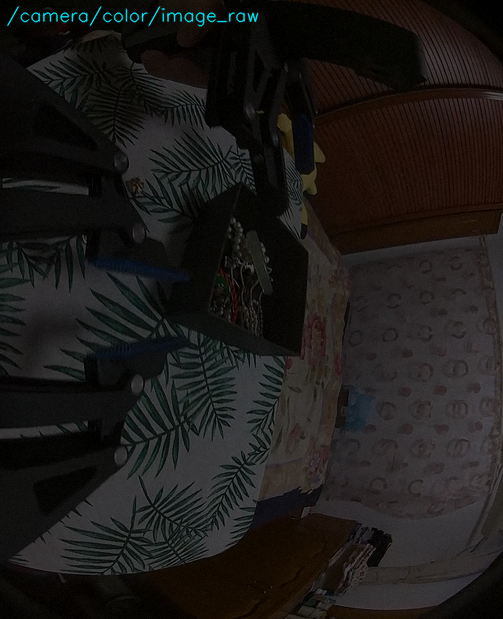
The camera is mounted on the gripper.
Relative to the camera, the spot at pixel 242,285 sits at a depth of 24.2 cm.
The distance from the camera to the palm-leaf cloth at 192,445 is 19.2 cm.
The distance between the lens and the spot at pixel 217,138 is 26.1 cm.
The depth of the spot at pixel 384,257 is 202.1 cm.
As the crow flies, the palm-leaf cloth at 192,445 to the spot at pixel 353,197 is 128.6 cm.
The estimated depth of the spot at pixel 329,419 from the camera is 113.2 cm.
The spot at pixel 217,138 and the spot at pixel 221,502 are 45.0 cm apart.
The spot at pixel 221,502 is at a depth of 20.2 cm.
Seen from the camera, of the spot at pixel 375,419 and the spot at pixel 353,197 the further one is the spot at pixel 375,419.
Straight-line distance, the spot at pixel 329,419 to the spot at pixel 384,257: 169.8 cm.
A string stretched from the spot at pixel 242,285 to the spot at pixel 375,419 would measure 193.7 cm.
